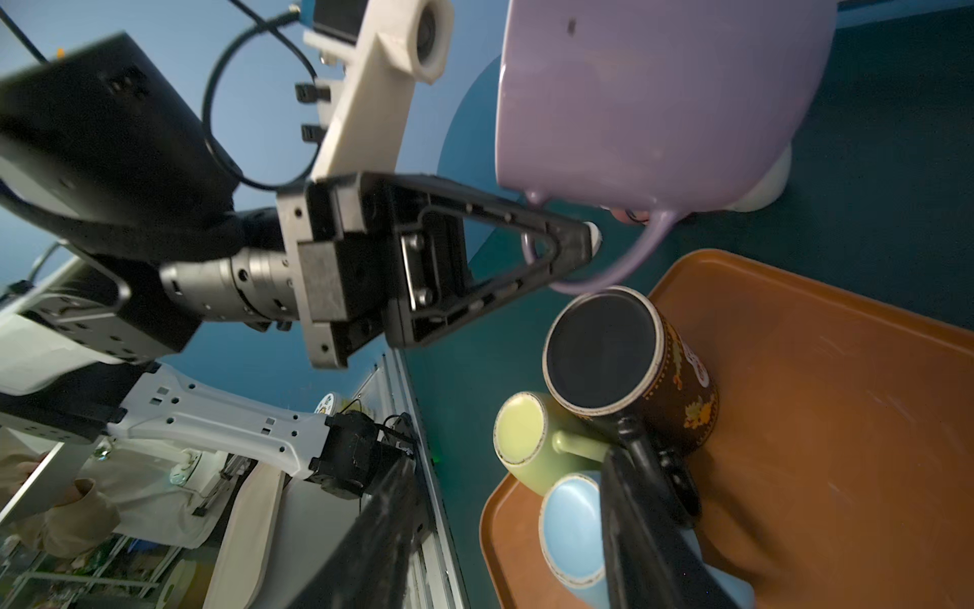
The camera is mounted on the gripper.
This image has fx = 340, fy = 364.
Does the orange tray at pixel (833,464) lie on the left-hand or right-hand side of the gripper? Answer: right
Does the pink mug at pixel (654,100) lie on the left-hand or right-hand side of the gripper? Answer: right
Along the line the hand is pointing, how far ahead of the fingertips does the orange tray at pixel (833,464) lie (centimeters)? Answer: ~9.4 cm
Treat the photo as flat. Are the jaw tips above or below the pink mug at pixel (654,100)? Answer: below
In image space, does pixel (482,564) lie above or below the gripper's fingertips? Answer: below
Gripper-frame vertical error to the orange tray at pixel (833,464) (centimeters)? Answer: 11.5 cm down
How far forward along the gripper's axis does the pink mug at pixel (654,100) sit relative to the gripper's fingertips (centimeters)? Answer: ~5.6 cm
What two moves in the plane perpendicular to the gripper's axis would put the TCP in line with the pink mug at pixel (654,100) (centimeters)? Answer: 5.0 cm right, 8.8 cm up
